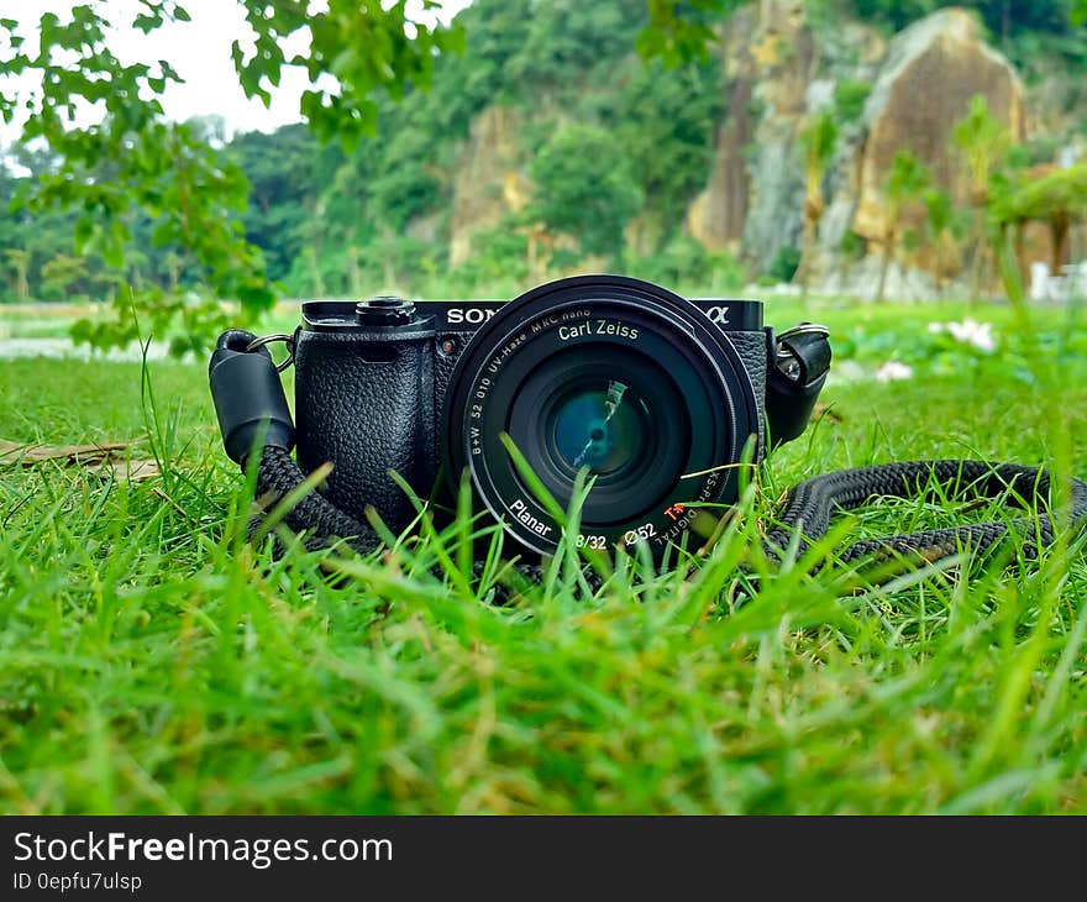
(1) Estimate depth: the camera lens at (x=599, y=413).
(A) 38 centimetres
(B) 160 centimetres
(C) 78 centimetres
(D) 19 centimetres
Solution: (A)
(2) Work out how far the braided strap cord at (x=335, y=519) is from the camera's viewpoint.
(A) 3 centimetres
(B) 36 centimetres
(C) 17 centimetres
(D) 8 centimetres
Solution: (B)
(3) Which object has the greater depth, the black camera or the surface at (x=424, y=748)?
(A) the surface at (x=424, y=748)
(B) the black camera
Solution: (B)
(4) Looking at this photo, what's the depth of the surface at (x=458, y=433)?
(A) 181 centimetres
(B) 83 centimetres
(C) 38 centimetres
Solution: (C)
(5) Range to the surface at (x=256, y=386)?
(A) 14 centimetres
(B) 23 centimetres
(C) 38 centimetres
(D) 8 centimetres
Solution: (C)
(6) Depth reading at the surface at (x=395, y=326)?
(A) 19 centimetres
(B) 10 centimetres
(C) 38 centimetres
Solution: (C)
